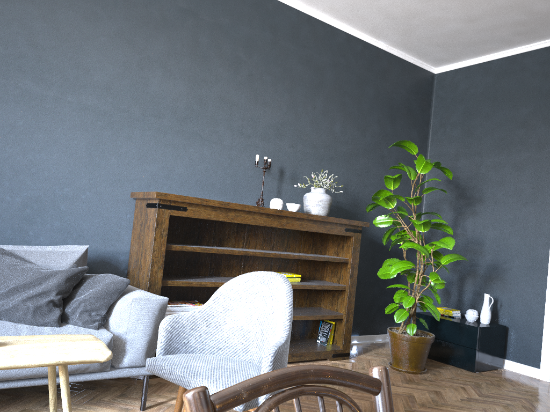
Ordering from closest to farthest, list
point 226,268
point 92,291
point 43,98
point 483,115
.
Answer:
point 92,291 → point 43,98 → point 226,268 → point 483,115

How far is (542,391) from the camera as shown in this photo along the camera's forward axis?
3.65m

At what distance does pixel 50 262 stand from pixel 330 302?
2397 mm

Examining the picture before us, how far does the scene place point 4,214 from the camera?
287 cm

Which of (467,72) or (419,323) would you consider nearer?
(419,323)

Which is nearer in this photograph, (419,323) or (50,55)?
(50,55)

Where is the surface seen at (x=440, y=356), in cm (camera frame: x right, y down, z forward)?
(148, 128, 427)

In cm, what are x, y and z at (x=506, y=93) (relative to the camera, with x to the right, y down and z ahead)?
(224, -116, 460)

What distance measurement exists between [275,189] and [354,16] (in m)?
1.73

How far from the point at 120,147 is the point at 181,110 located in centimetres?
55

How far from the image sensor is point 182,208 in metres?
3.08

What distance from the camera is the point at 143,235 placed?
312 cm

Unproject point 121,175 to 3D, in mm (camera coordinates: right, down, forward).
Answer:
(-1053, -261, 3272)

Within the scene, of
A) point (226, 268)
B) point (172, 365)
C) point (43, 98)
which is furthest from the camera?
point (226, 268)

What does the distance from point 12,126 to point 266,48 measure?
2038 millimetres

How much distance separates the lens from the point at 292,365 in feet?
12.0

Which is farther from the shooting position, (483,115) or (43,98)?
(483,115)

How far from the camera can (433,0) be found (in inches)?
152

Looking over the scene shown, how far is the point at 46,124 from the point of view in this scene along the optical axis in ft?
9.80

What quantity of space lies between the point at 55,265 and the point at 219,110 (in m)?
1.70

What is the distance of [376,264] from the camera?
4813mm

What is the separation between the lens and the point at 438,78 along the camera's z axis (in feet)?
17.2

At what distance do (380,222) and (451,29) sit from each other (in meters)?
1.87
